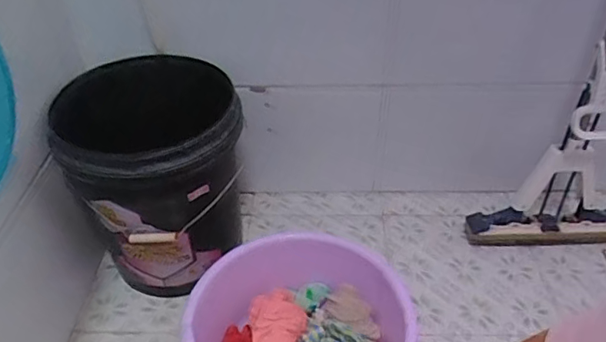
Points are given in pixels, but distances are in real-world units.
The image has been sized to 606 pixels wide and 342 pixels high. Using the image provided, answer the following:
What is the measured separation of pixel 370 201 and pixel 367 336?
422mm

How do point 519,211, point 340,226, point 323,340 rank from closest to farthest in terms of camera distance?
point 323,340
point 519,211
point 340,226

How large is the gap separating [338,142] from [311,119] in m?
0.10

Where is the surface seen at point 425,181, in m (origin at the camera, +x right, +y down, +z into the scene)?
(0.311, 0.026, 1.273)

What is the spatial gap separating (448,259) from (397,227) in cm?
13.9

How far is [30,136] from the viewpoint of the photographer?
1006mm

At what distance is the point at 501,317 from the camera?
3.115 feet

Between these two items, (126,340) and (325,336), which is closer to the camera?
(325,336)

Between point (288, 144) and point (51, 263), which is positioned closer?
point (51, 263)

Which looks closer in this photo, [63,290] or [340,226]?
[63,290]

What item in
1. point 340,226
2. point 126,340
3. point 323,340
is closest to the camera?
point 323,340

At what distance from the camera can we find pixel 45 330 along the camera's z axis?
91.9 centimetres

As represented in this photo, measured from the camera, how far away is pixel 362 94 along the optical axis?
1.07m

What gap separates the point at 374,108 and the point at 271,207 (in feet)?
1.13

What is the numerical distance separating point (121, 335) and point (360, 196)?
617 mm

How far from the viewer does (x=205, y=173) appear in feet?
2.73

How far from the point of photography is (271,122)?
3.715 feet

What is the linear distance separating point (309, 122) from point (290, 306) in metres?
0.44

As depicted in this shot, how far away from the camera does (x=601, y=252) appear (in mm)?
1058

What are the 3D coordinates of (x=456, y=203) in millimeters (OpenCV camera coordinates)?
(368, 78, 1202)

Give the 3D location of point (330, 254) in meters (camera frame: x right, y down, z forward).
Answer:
(0.048, 0.147, 0.884)

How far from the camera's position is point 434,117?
112.5 centimetres

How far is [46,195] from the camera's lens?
3.146 feet
